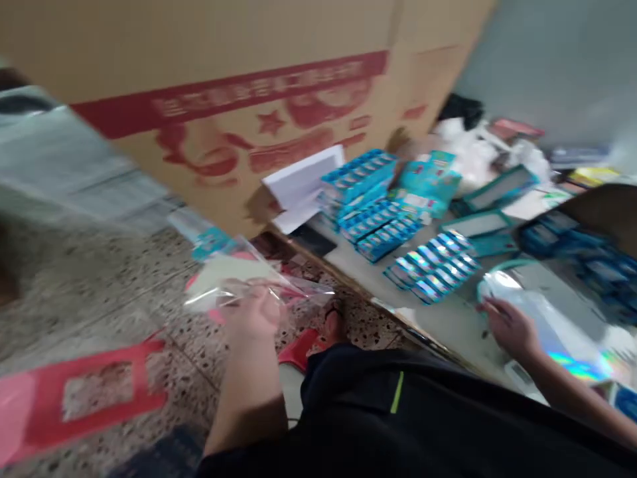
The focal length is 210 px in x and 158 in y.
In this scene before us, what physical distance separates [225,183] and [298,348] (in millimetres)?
885

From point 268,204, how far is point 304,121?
29.2 centimetres

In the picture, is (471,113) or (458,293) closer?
(458,293)

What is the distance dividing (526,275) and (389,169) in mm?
565

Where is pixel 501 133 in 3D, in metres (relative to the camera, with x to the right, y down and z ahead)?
(0.831, -0.641, 0.810)

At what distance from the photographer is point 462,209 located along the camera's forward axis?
714mm

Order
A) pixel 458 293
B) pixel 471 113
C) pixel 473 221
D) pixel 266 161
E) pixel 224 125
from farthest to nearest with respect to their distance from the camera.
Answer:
pixel 471 113 → pixel 473 221 → pixel 458 293 → pixel 266 161 → pixel 224 125

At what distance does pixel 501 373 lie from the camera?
45.4cm

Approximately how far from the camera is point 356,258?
65.8 centimetres

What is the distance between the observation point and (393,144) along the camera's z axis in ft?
2.424

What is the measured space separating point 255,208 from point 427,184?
0.574m

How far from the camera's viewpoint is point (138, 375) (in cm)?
128.9

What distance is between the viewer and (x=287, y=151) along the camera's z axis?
51.3cm

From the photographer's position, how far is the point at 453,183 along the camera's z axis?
685 millimetres

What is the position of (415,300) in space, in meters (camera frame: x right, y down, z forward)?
(0.288, 0.242, 0.588)

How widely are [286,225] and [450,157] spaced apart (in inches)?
25.49

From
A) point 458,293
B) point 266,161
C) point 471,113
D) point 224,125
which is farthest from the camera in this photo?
point 471,113

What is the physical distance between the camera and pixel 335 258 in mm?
683

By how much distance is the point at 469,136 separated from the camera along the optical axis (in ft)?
2.097

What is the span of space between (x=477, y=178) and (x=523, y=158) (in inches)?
12.06

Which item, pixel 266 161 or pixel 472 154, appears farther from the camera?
pixel 472 154

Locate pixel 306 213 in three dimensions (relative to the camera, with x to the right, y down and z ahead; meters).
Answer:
(-0.034, -0.105, 0.682)

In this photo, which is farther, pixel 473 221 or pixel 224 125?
pixel 473 221
